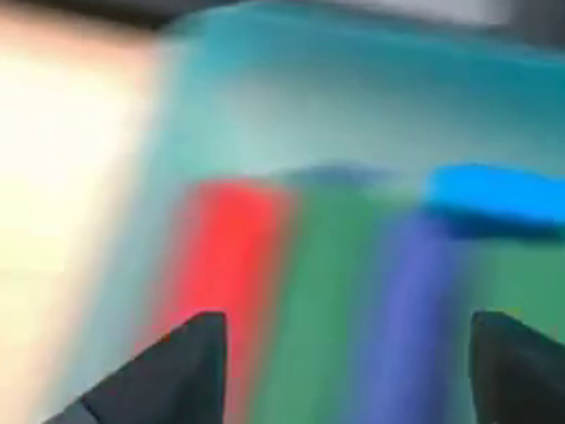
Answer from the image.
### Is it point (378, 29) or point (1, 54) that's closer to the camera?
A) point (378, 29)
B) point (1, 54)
A

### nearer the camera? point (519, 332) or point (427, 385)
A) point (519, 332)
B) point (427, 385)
A

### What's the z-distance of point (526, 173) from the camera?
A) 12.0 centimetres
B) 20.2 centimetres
B

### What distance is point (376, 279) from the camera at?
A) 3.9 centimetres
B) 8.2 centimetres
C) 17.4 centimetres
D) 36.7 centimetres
C

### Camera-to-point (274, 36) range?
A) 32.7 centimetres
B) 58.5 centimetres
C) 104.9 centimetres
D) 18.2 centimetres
D

